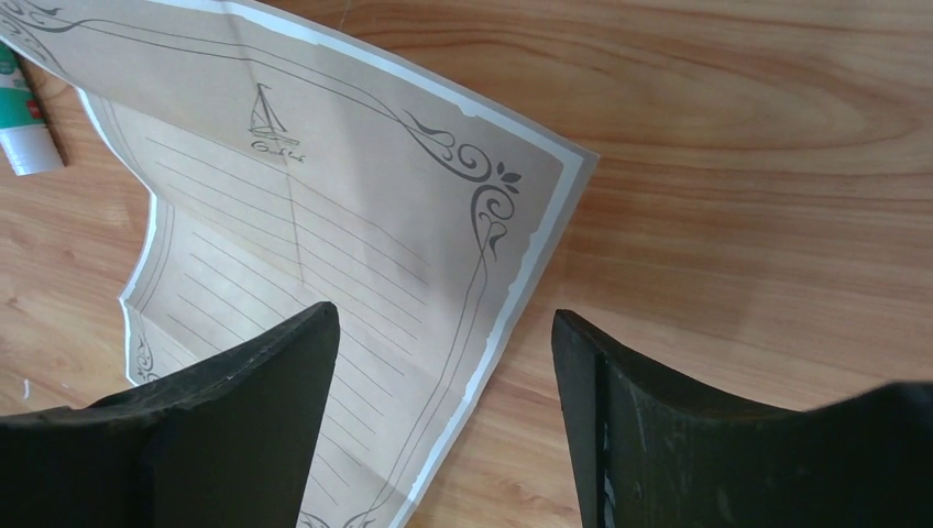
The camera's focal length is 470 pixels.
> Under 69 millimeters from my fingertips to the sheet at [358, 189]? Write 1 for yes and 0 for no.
1
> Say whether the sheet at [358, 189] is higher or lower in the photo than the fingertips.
higher
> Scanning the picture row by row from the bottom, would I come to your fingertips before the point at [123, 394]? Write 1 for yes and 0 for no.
0
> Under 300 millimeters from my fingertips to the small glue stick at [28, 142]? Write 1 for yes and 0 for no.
1
